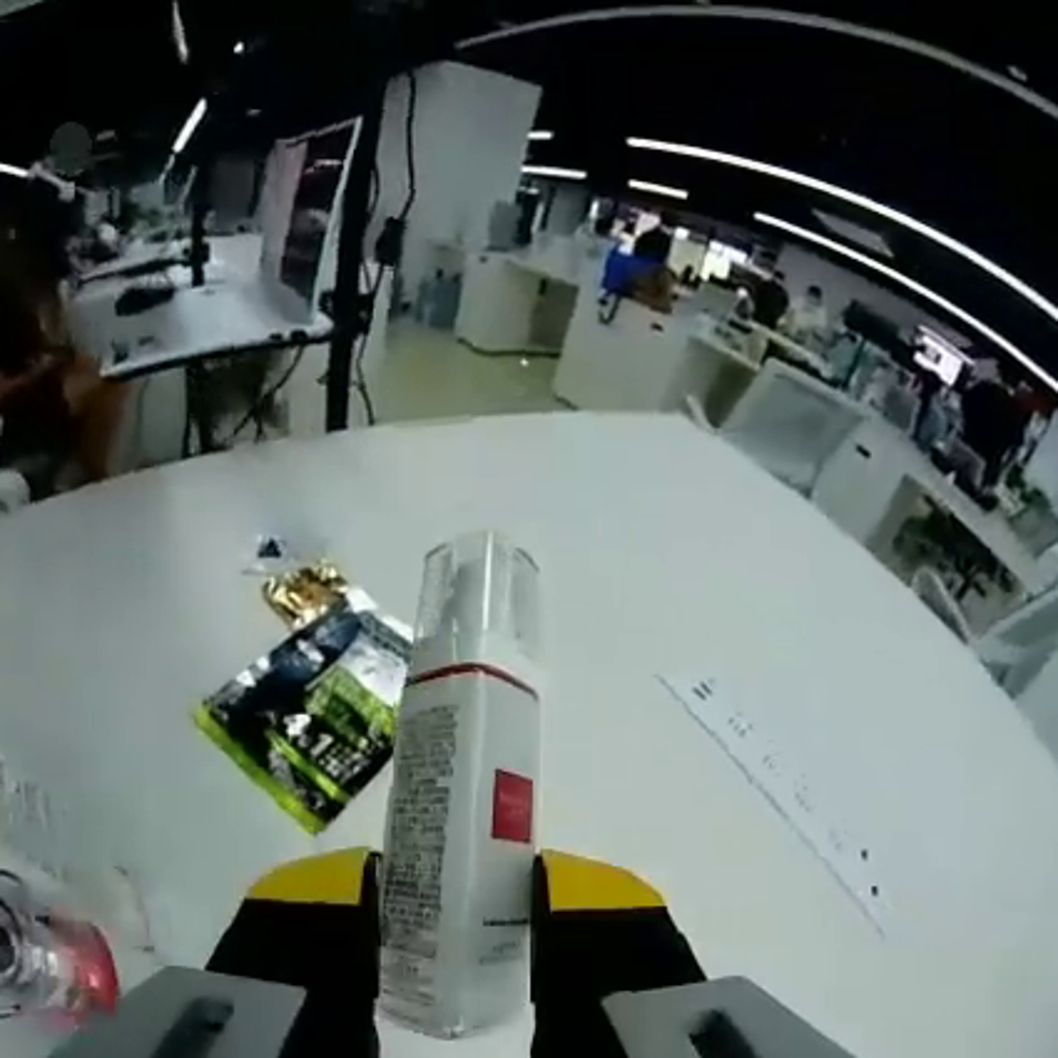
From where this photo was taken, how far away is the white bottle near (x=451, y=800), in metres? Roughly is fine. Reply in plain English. Along the camera's viewing axis, the white bottle near (x=451, y=800) is 0.10 m out.
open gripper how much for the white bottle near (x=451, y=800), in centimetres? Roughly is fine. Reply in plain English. A gripper closing on the white bottle near (x=451, y=800) needs an opening of about 3 cm.
